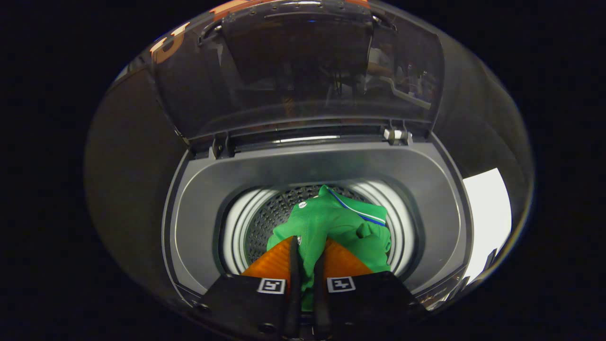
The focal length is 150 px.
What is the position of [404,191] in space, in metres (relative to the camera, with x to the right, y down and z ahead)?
(0.145, 0.025, 0.198)

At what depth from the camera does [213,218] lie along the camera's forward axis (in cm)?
19.1

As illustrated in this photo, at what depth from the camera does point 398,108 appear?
15.3 cm

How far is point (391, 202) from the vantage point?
0.674 ft

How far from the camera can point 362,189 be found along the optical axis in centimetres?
21.7

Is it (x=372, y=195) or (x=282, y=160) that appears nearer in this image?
(x=282, y=160)

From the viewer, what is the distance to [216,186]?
18.6 centimetres

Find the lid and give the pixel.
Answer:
(293, 71)

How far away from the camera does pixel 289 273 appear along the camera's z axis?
0.079m

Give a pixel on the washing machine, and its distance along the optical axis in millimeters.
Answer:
(199,208), 167 millimeters

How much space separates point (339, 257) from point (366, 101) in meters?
0.183

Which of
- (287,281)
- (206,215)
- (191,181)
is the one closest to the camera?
(287,281)

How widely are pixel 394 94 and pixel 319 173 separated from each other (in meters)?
0.152

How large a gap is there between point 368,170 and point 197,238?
25.3 cm

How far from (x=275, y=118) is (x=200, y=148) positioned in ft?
0.426

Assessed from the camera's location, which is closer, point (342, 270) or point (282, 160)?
point (342, 270)

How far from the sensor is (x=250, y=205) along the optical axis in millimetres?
218

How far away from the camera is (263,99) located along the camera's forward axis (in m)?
0.149

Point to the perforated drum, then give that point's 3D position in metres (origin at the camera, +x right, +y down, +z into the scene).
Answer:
(265, 222), at (-0.063, 0.078, 0.218)

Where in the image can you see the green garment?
(340, 228)

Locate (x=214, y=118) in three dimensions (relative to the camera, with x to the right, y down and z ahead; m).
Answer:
(-0.117, -0.085, 0.157)
